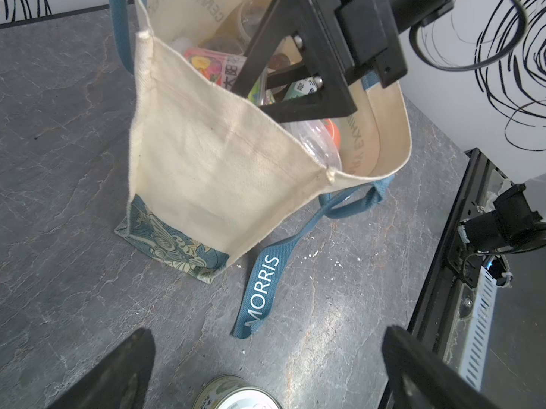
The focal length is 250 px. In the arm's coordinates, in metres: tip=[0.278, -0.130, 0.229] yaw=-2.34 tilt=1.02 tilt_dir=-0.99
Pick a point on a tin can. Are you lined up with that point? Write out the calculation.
Tin can: pixel (229, 399)
Spot straight below the gripper: (200, 345)
Gap right in the image ≈ 0.019 m
Gap up in the image ≈ -0.037 m
Image right, in the arm's axes = (cos(yaw), sin(yaw)) = (cos(-2.34), sin(-2.34)) = (-0.696, -0.718)
Image up, in the arm's axes = (-sin(yaw), cos(yaw)) = (0.718, -0.696)
Move = gap right * image right + gap up * image up = 0.019 * (-0.696, -0.718) + (-0.037) * (0.718, -0.696) = (-0.040, 0.012) m
Target = tip + move = (0.278, -0.130) + (-0.040, 0.012) = (0.238, -0.118) m
Length of the move = sqrt((-0.040)^2 + 0.012^2) = 0.042 m
Lined up (within 0.02 m)? 0.042 >= 0.02, so no
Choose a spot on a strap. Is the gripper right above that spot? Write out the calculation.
Strap: pixel (273, 258)
Spot straight below the gripper: (200, 345)
Gap right in the image ≈ 0.078 m
Gap up in the image ≈ 0.092 m
Image right, in the arm's axes = (cos(yaw), sin(yaw)) = (cos(-2.34), sin(-2.34)) = (-0.696, -0.718)
Image up, in the arm's axes = (-sin(yaw), cos(yaw)) = (0.718, -0.696)
Move = gap right * image right + gap up * image up = 0.078 * (-0.696, -0.718) + 0.092 * (0.718, -0.696) = (0.012, -0.120) m
Target = tip + move = (0.278, -0.130) + (0.012, -0.120) = (0.290, -0.250) m
Length of the move = sqrt(0.012^2 + (-0.120)^2) = 0.121 m
Lined up (within 0.02 m)? 0.121 >= 0.02, so no
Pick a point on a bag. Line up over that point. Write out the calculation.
Bag: pixel (223, 174)
Spot straight below the gripper: (200, 345)
Gap right in the image ≈ -0.018 m (measured in the arm's xy plane; from this camera angle, the point appears right of the landing spot)
Gap up in the image ≈ 0.092 m
Image right, in the arm's axes = (cos(yaw), sin(yaw)) = (cos(-2.34), sin(-2.34)) = (-0.696, -0.718)
Image up, in the arm's axes = (-sin(yaw), cos(yaw)) = (0.718, -0.696)
Move = gap right * image right + gap up * image up = -0.018 * (-0.696, -0.718) + 0.092 * (0.718, -0.696) = (0.079, -0.051) m
Target = tip + move = (0.278, -0.130) + (0.079, -0.051) = (0.357, -0.181) m
Length of the move = sqrt(0.079^2 + (-0.051)^2) = 0.094 m
Lined up to begin with (within 0.02 m)? 0.094 >= 0.02, so no
